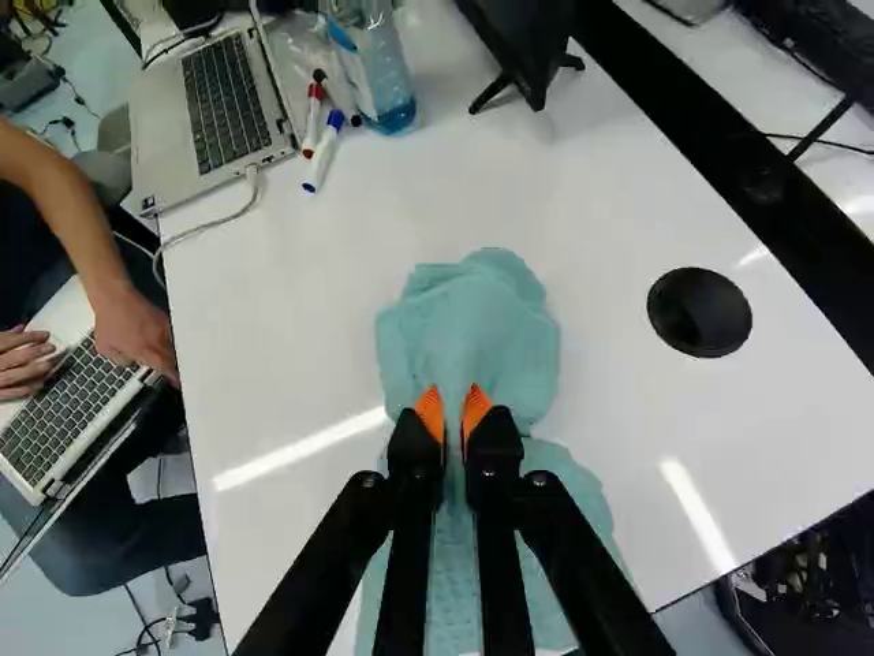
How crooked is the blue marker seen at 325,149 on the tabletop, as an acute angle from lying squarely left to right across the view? 77°
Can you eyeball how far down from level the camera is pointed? 68°
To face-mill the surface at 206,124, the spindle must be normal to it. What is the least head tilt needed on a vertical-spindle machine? 1°
